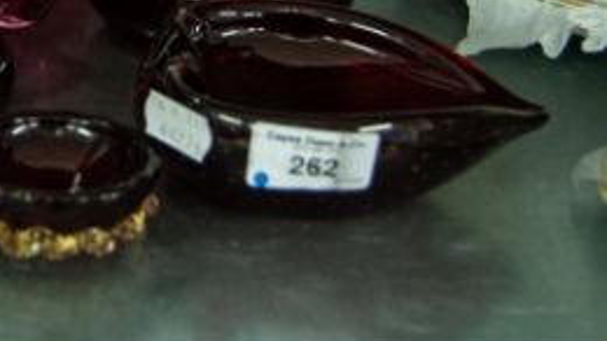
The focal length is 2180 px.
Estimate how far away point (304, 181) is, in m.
0.950
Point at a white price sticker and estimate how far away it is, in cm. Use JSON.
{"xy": [309, 159], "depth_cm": 94.6}
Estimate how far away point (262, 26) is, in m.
1.041
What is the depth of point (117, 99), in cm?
109.5
